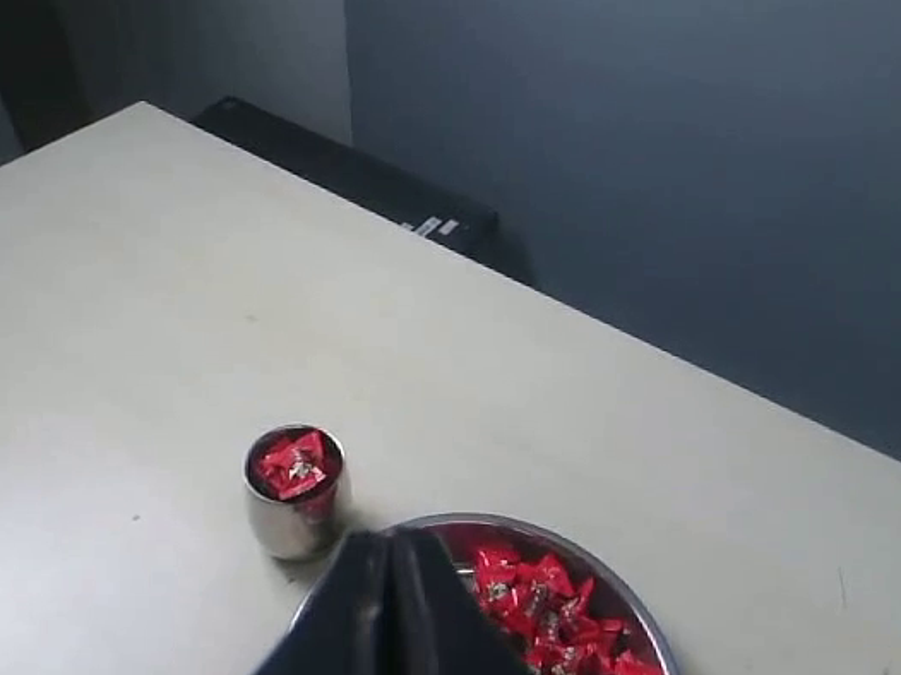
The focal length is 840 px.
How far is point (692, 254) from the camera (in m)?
1.041
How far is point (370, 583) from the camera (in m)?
0.098
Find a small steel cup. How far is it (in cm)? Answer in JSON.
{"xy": [300, 528], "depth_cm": 54.0}
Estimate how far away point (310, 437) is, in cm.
56.3
